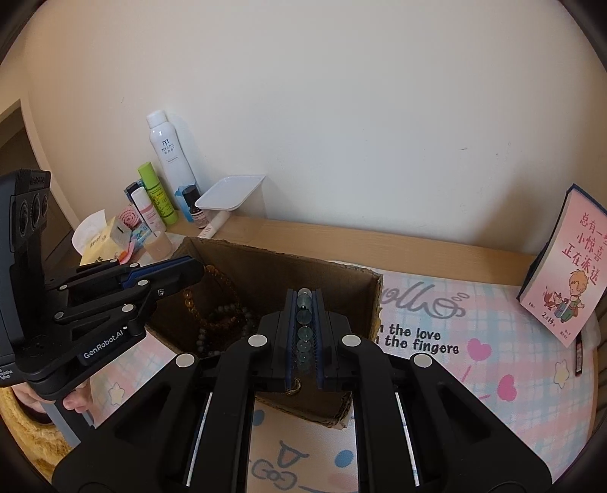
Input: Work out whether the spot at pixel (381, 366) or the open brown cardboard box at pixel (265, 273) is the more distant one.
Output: the open brown cardboard box at pixel (265, 273)
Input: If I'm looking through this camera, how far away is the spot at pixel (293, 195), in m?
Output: 0.351 meters
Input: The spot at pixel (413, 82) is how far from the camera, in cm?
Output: 18.9 centimeters
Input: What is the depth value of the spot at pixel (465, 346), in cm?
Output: 17.3 centimeters
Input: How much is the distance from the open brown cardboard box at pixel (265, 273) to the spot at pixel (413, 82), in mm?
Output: 249 millimeters
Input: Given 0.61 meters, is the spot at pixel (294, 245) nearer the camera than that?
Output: yes
